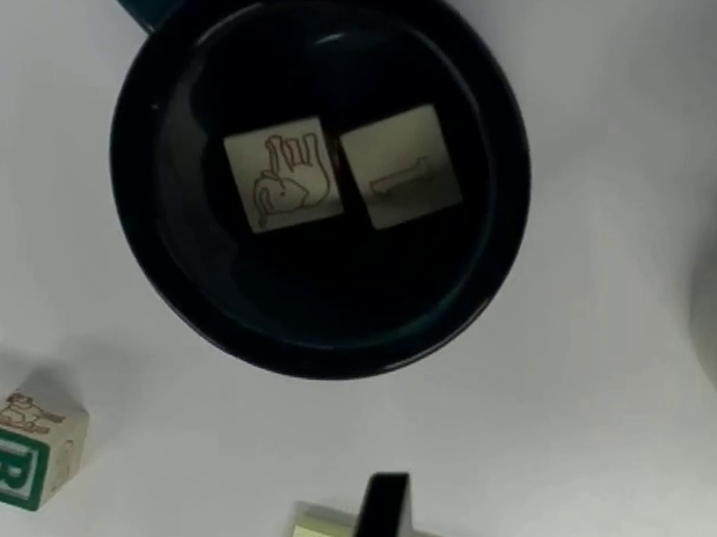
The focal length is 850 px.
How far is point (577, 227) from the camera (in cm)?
30.5
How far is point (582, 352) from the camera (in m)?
0.322
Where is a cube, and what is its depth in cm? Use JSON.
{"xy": [28, 433], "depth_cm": 30.9}
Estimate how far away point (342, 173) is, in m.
0.258
